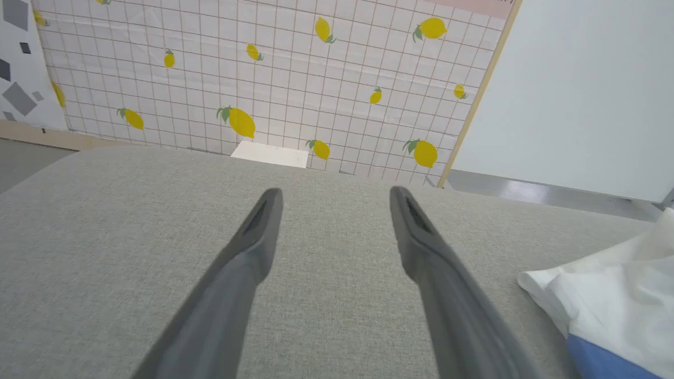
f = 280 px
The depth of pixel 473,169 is 46.1 inches.
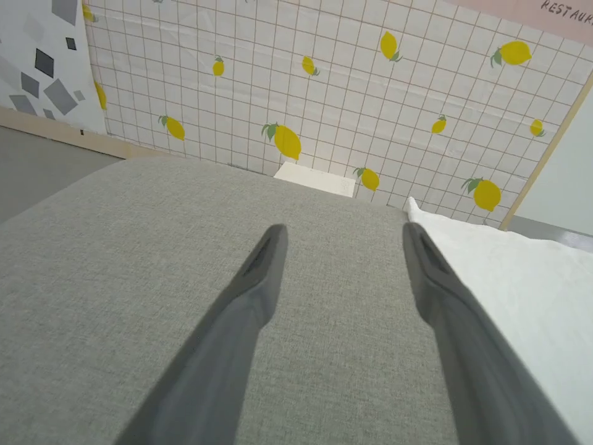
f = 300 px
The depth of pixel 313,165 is 35.9 inches.
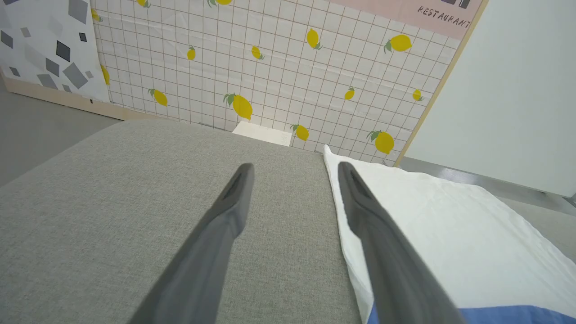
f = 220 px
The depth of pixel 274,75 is 32.3 inches.
